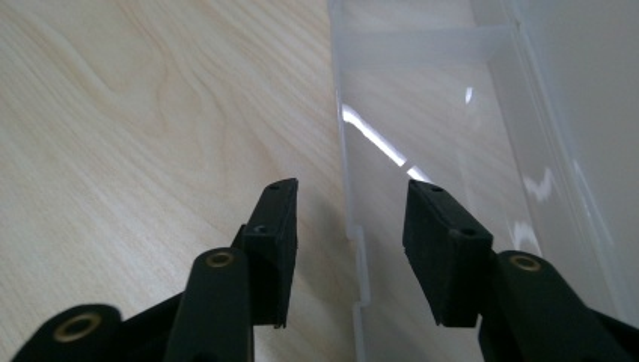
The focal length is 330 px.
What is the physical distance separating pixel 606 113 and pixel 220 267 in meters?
0.160

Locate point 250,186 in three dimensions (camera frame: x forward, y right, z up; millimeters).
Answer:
(126, -26, -2)

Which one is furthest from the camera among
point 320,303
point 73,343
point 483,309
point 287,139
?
point 287,139

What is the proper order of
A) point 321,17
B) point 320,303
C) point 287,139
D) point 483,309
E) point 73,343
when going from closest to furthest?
point 73,343 < point 483,309 < point 320,303 < point 287,139 < point 321,17

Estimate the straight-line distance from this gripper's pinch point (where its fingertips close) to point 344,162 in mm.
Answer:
21

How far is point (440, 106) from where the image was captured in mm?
137

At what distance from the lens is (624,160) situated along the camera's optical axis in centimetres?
12.6

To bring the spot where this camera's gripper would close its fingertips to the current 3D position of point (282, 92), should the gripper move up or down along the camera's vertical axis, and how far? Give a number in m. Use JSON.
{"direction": "up", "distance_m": 0.044}

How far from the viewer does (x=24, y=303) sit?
0.370 feet

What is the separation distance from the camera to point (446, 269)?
7.1cm

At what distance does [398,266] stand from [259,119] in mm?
79

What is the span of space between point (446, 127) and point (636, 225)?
0.075 metres

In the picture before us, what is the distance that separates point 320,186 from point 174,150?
0.199 ft

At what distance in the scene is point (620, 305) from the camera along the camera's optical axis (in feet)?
0.361

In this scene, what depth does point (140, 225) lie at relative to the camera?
0.121 metres

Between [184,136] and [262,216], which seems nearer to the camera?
[262,216]

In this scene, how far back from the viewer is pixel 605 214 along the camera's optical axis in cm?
12.0

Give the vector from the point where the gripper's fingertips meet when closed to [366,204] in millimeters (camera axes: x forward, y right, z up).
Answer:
(11, 9, -2)

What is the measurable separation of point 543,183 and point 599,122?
0.125 feet

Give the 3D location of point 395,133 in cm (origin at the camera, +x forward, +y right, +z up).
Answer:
(13.3, 3.1, 1.9)

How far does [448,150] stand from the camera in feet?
0.428

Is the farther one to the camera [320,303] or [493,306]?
[320,303]

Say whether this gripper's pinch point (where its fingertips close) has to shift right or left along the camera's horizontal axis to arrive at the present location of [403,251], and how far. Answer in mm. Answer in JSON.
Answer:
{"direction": "right", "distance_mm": 21}

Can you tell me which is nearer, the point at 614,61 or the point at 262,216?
the point at 262,216

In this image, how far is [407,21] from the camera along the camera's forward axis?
0.153m

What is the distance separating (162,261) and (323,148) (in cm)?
7.3

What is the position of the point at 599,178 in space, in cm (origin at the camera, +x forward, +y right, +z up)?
(12.5, 10.7, 0.1)
